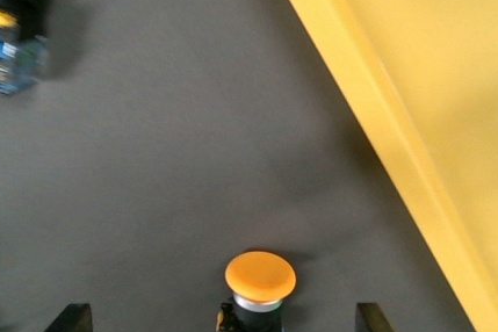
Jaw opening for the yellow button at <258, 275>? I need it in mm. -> 39 millimetres
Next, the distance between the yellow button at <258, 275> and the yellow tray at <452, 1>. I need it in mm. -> 172 millimetres
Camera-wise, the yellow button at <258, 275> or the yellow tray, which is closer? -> The yellow tray
